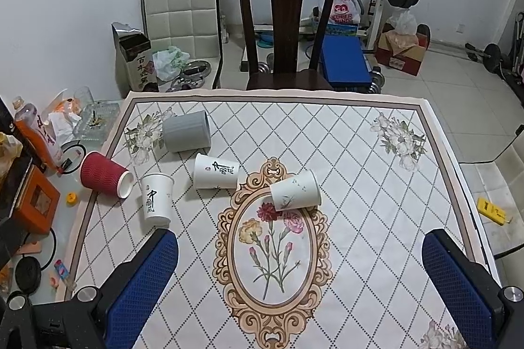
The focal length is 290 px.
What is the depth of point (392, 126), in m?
0.770
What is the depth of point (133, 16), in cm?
117.8
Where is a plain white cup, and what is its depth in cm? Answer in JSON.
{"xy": [294, 189], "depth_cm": 54.8}
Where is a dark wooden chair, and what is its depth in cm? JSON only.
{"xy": [286, 25], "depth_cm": 127.9}
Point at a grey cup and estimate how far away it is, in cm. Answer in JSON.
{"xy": [186, 131], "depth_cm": 61.1}
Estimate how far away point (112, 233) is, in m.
0.504
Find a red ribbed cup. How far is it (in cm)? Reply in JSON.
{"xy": [106, 175], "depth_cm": 51.7}
